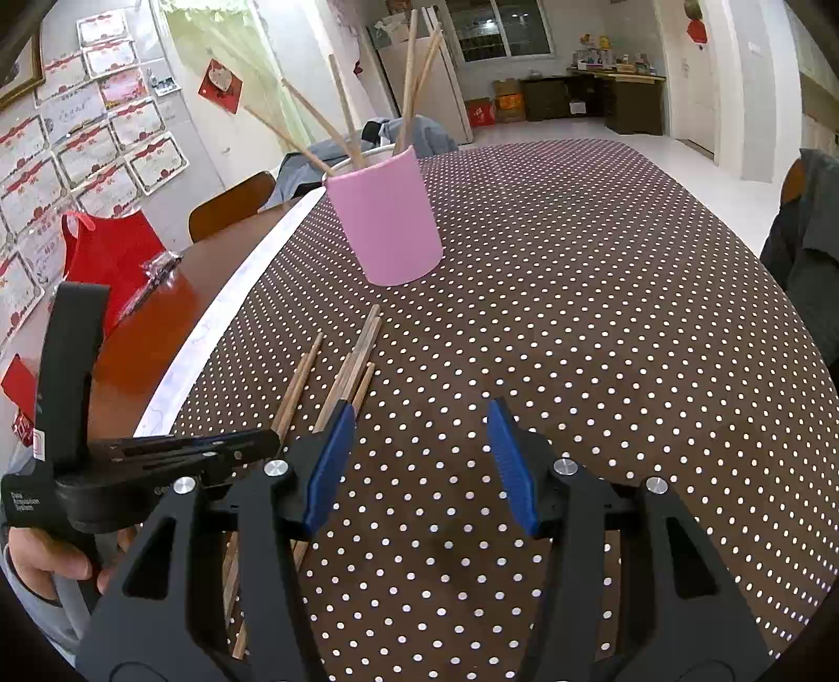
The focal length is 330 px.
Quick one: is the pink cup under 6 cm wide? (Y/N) N
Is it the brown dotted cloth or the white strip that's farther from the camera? white strip
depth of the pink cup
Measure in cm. 23.8
